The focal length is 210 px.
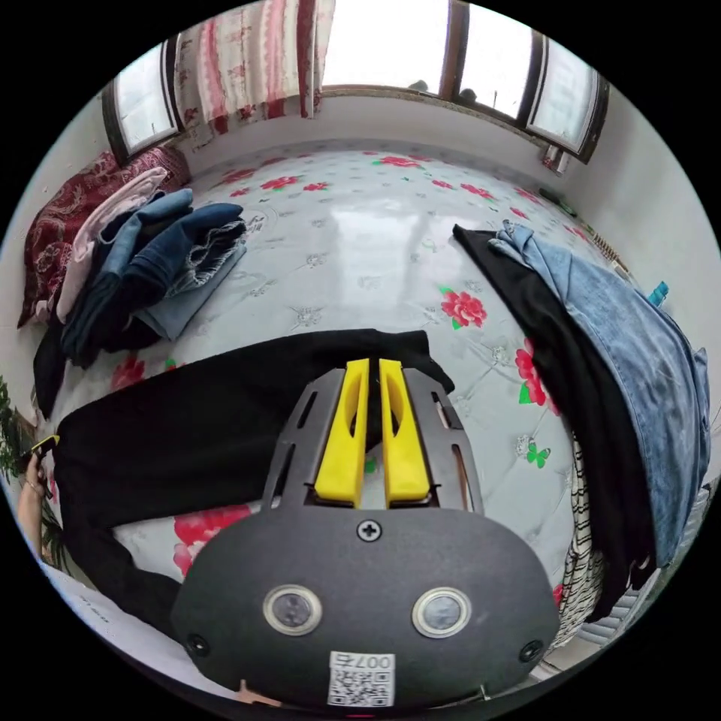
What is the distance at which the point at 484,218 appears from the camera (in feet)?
1.519

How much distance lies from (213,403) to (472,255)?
50.7 cm

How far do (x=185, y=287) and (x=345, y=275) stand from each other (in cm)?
25.5

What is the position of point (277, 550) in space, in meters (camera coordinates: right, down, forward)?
(-0.021, 0.046, 0.038)

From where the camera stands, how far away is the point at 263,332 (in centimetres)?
27.6

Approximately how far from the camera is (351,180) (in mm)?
520

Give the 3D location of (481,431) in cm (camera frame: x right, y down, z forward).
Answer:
(14.4, 7.7, 22.6)

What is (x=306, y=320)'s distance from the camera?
11.16 inches

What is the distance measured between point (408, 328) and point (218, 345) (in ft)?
0.903

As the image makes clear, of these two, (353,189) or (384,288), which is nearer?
(384,288)

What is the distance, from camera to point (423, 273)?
0.332 meters

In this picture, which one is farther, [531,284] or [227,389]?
[531,284]

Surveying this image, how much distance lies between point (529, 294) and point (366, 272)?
0.294 meters

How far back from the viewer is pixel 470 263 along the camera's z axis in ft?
1.162

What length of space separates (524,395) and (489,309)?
149 millimetres

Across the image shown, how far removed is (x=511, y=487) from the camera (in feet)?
0.644

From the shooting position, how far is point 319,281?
0.315m

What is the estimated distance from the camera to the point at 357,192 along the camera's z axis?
472 millimetres

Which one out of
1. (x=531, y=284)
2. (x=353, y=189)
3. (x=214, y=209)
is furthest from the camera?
(x=353, y=189)

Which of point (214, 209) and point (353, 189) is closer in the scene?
point (214, 209)

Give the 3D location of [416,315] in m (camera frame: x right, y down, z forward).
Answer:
(0.077, -0.075, 0.293)

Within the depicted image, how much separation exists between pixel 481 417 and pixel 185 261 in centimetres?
45.4

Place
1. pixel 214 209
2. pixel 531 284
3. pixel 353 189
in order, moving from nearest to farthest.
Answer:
pixel 214 209 → pixel 531 284 → pixel 353 189
